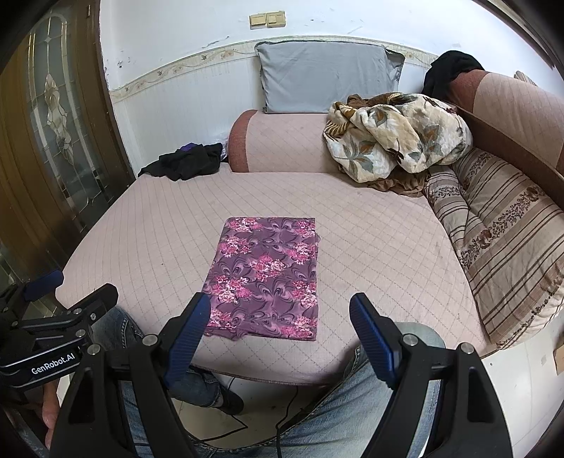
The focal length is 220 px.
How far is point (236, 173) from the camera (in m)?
0.87
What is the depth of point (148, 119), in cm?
97.4
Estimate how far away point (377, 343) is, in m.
0.07
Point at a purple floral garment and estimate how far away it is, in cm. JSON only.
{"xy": [261, 282], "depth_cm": 42.7}
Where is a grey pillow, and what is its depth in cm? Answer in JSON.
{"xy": [304, 76], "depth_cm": 68.9}
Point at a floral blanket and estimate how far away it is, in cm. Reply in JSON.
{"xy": [416, 131], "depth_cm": 50.1}
